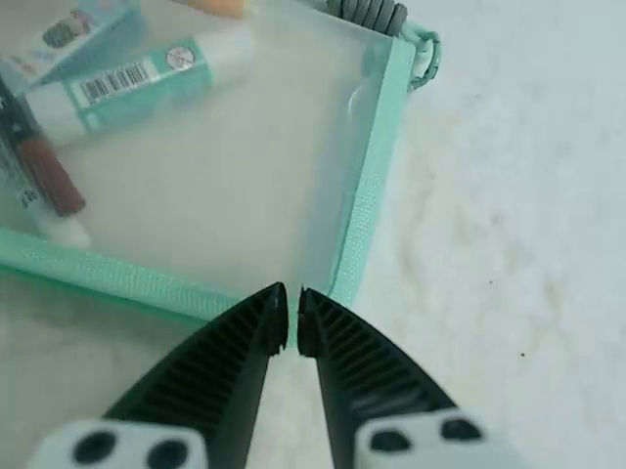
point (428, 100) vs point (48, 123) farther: Point (428, 100)
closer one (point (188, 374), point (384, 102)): Point (188, 374)
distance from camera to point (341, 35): 196 millimeters
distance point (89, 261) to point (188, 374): 74 millimeters
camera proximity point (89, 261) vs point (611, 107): Point (89, 261)
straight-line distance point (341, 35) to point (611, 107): 130 millimeters
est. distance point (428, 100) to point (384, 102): 20 millimeters
